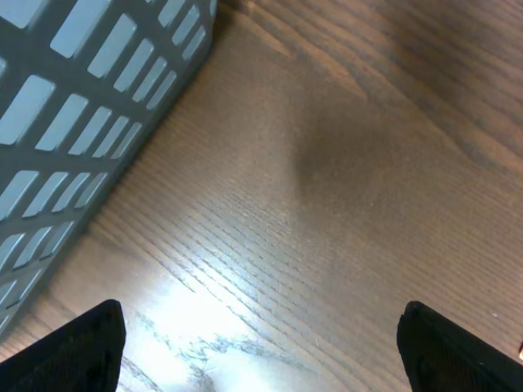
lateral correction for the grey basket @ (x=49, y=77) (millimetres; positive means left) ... 70
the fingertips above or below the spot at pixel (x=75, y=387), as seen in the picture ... above
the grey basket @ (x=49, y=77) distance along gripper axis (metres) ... 0.054
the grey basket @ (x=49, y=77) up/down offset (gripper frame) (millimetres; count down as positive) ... -56
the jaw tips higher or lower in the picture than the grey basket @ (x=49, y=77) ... lower
